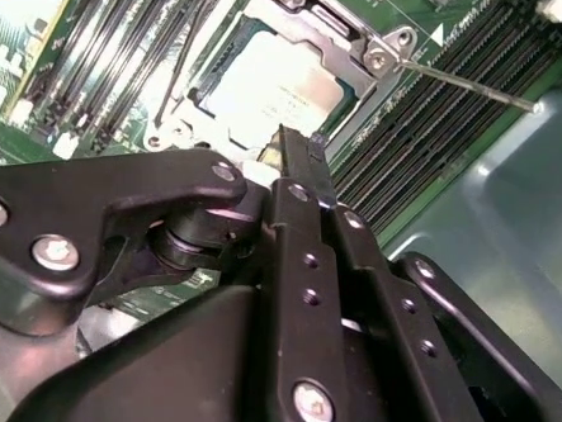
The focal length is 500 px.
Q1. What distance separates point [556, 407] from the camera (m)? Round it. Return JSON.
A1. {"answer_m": 0.09}

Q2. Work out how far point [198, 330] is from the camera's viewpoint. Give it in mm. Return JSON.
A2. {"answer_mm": 77}

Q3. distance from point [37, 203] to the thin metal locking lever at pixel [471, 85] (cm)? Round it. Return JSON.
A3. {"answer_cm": 15}

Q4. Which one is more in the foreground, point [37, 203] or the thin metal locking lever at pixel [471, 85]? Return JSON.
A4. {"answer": "point [37, 203]"}

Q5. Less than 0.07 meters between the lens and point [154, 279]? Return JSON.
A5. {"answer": false}

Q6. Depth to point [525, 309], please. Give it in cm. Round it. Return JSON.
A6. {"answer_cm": 17}

